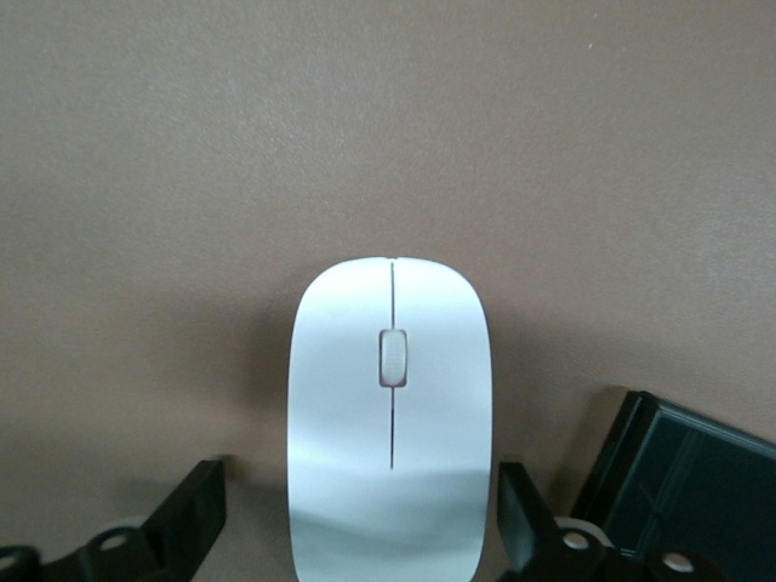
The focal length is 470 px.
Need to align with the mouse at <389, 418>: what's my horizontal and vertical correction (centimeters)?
1.0 centimeters to the right; 3.1 centimeters up

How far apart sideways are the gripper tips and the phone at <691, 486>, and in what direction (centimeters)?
10.6 centimeters to the right

